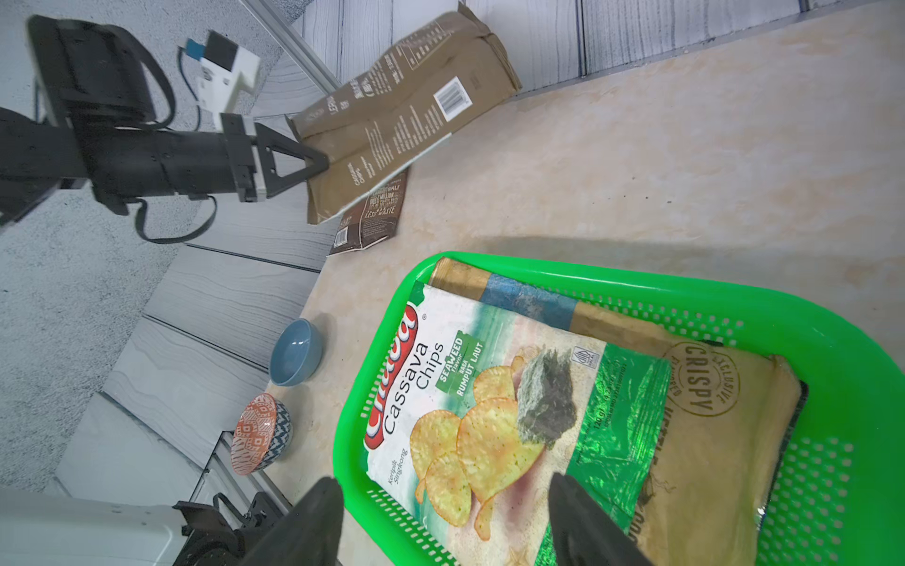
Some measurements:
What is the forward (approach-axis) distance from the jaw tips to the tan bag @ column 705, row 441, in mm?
72

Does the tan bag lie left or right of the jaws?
right

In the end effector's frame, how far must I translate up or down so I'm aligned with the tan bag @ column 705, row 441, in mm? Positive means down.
65

